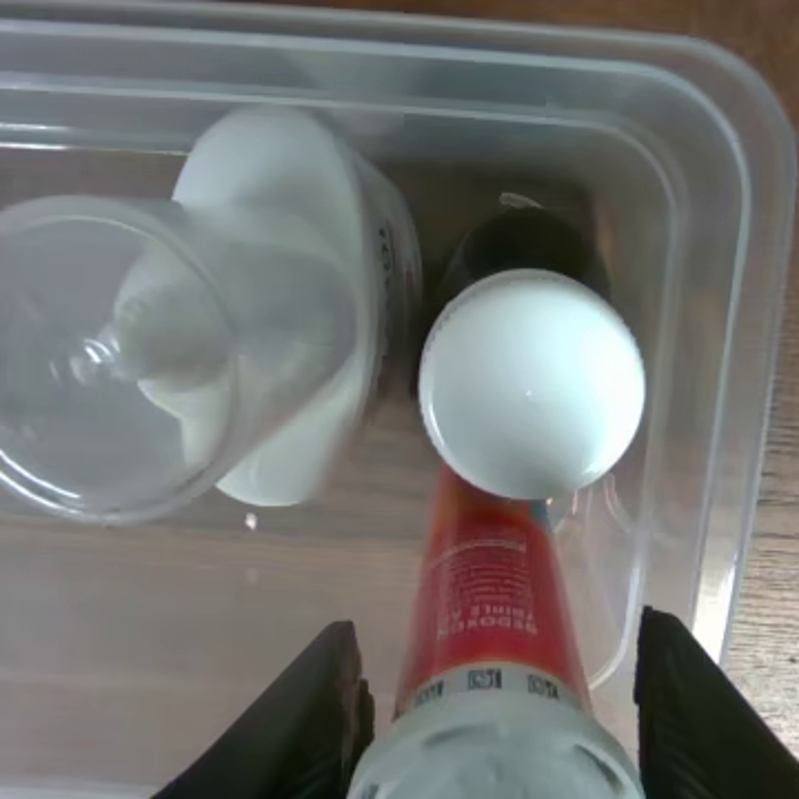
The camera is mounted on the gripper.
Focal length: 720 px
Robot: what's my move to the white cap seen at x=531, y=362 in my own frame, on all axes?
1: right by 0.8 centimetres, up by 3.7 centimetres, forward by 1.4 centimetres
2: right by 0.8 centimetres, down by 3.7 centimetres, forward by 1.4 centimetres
1

